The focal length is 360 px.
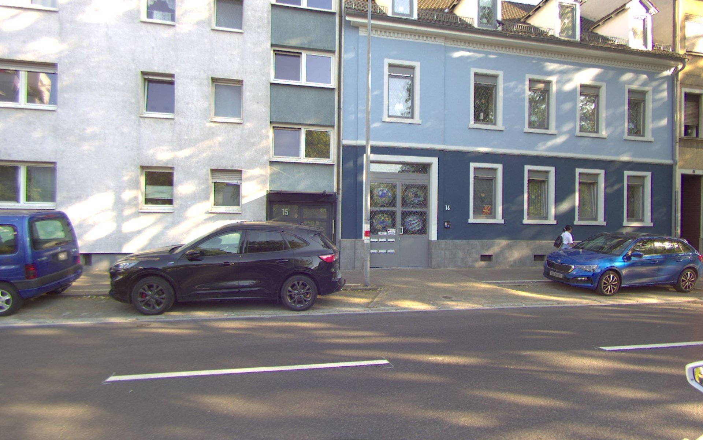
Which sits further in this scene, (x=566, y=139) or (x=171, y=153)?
(x=566, y=139)

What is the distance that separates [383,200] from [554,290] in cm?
588

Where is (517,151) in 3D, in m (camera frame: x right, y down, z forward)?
(6.14, -2.55, 13.58)

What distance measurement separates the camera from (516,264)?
1333 cm

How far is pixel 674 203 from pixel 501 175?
8.19m

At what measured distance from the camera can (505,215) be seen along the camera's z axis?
13462 millimetres

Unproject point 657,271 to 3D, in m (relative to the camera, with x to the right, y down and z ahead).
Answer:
(8.09, 1.25, 9.61)

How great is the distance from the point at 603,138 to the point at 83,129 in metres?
18.3

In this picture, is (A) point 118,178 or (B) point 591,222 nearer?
(A) point 118,178

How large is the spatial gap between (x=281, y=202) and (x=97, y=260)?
18.6ft

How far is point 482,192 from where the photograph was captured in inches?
534

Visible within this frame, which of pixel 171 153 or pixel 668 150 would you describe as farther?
pixel 668 150

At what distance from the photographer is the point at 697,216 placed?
610 inches

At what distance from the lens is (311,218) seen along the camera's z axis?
40.1 feet

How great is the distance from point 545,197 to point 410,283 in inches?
312

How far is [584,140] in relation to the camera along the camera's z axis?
1421 cm

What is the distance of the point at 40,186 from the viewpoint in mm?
10734

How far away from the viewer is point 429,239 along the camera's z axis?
12.7 meters

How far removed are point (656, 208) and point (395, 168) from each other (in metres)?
11.4

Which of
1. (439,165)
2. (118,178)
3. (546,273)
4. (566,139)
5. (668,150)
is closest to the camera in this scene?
(546,273)

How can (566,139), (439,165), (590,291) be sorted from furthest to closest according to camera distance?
(566,139), (439,165), (590,291)

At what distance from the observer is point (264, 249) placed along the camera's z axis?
706 cm

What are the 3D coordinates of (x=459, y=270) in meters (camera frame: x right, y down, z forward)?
(3.38, 1.48, 11.54)
